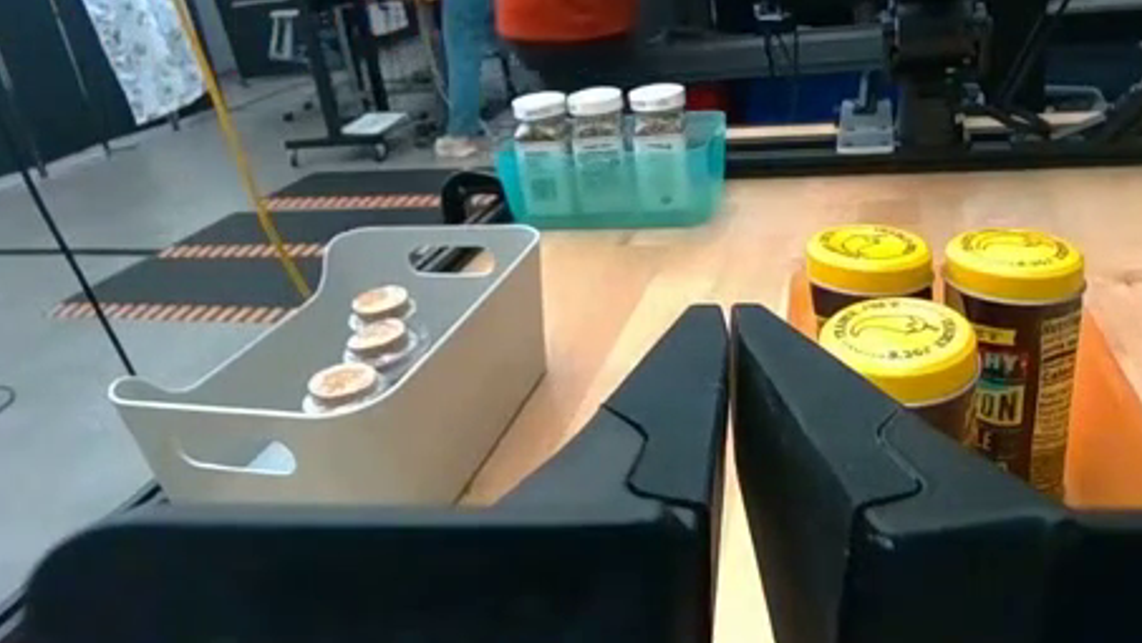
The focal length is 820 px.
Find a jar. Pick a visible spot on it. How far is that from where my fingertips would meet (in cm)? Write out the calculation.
Where the fingertips would meet: at (722, 352), depth ≈ 11.0 cm
Jar: at (901, 339), depth ≈ 25.4 cm
Forward = object depth − fingertip depth = 25.4 − 11.0 = 14.4 cm
Right of the fingertips ≈ 6.9 cm
Down from the fingertips ≈ 2.1 cm
Total distance = √(forward² + right² + down²) = √(14.4² + 6.9² + 2.1²) = 16.1 cm
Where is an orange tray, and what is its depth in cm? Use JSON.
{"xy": [1125, 470], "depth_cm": 34.3}
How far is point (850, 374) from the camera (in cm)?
8.2
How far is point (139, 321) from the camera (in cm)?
270.0
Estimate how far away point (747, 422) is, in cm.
9.3
